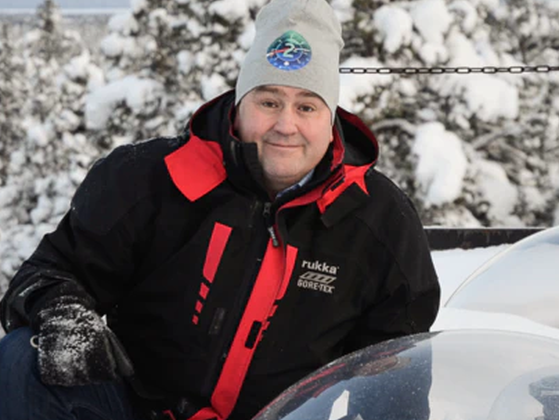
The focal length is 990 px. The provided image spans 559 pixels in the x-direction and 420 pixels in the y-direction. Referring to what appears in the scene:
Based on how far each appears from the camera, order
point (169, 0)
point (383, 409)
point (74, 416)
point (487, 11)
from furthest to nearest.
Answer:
point (487, 11) → point (169, 0) → point (74, 416) → point (383, 409)

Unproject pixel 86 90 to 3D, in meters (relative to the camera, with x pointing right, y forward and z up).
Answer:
(-4.32, 22.41, 2.67)

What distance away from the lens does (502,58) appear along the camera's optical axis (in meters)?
21.3

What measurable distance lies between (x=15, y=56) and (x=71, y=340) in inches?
1649

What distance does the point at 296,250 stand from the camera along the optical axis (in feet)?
8.67

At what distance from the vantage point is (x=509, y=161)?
2013cm

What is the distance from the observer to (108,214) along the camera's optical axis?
2.67 metres

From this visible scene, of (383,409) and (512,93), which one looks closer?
(383,409)

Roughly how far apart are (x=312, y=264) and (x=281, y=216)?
159 millimetres

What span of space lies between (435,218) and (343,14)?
13.5ft

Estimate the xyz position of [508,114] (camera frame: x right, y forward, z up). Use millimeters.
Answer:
(3946, 16949, 1645)

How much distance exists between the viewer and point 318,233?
2689mm

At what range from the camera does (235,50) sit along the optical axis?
57.4ft

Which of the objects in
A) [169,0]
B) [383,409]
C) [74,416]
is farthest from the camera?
[169,0]

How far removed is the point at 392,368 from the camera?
1974 millimetres

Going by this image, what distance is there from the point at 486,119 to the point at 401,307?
14874 millimetres

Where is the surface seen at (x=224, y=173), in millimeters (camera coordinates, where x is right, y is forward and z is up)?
(-147, 2679, 97)

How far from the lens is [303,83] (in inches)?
104

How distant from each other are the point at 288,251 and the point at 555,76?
19.6 metres

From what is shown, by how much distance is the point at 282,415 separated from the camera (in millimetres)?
2048

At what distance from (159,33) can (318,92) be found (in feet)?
57.6

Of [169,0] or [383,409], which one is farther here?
[169,0]

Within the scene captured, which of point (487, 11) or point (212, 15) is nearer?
point (212, 15)
